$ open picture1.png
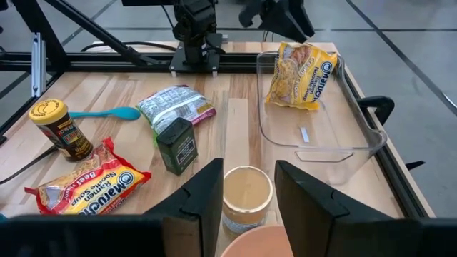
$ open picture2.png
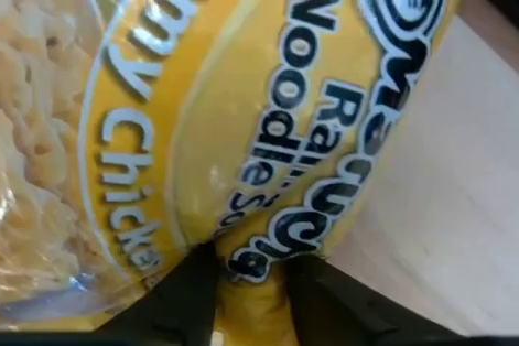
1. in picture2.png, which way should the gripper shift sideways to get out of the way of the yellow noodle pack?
right
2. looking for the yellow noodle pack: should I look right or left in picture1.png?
right
